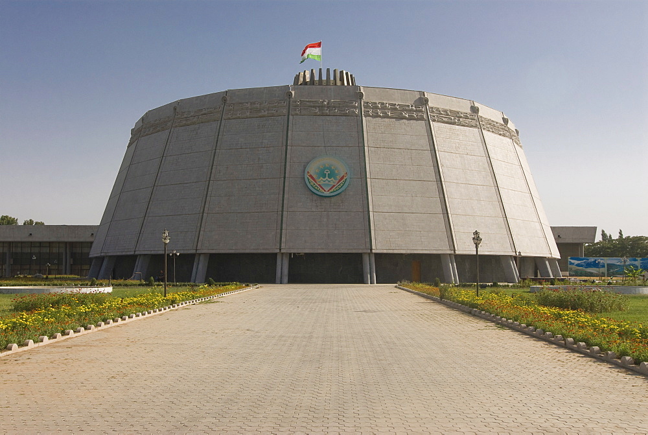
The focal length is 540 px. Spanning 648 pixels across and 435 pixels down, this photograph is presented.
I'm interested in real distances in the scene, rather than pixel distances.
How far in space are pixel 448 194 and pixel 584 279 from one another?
16.4m

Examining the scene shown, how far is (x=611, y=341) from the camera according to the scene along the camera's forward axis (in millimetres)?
12305

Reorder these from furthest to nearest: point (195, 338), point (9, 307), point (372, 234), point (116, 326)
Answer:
1. point (372, 234)
2. point (9, 307)
3. point (116, 326)
4. point (195, 338)

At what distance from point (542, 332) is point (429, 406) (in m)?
8.16

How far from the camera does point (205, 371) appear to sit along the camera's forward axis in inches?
408

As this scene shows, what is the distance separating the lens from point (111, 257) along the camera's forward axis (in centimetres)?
5650

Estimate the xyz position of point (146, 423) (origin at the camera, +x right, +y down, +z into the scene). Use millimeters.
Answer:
(-2359, 2735, 7125)

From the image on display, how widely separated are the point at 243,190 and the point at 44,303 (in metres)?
29.3

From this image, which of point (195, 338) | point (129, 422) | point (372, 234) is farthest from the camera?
point (372, 234)

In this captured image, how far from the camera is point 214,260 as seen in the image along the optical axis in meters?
51.0

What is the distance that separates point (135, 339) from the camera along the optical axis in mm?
14617

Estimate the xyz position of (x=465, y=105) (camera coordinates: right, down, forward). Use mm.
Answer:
(15095, -11883, 57062)

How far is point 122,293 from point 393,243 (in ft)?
76.7

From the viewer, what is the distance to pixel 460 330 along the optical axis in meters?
16.5

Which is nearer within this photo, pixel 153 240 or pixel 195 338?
pixel 195 338

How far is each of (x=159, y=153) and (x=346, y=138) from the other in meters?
19.9

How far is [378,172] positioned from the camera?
164 feet

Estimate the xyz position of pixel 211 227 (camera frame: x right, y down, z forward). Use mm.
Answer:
(-10221, 943, 48656)

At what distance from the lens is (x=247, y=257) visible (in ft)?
166

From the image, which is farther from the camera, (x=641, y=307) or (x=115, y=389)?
(x=641, y=307)

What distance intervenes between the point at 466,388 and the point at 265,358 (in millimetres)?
4685

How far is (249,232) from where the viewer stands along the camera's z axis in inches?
1887

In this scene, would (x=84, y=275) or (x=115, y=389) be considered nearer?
(x=115, y=389)
